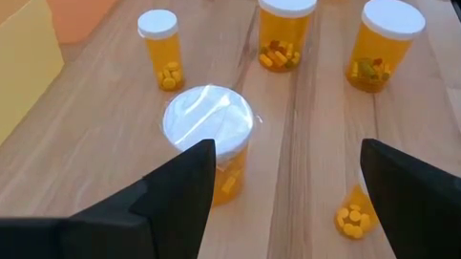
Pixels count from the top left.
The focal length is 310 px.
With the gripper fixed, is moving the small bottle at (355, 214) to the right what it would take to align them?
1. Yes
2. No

2

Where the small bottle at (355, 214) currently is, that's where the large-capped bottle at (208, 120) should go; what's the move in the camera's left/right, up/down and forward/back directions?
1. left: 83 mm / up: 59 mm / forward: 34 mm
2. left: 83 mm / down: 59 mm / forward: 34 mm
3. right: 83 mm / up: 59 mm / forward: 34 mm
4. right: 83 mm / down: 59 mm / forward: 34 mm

4

